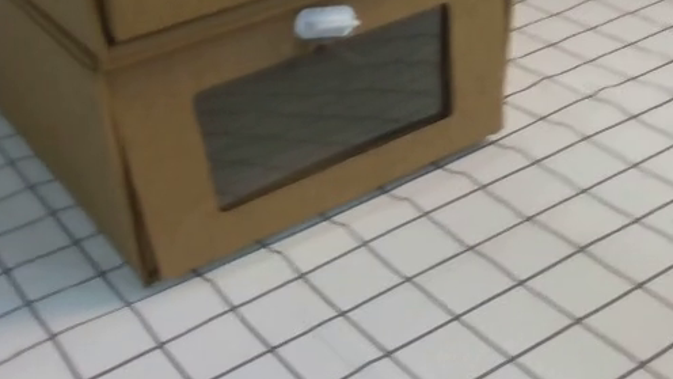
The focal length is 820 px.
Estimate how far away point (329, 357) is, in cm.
42.5
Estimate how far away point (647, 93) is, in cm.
58.9
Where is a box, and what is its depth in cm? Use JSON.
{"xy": [212, 132], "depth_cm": 44.1}
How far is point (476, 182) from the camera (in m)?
0.53
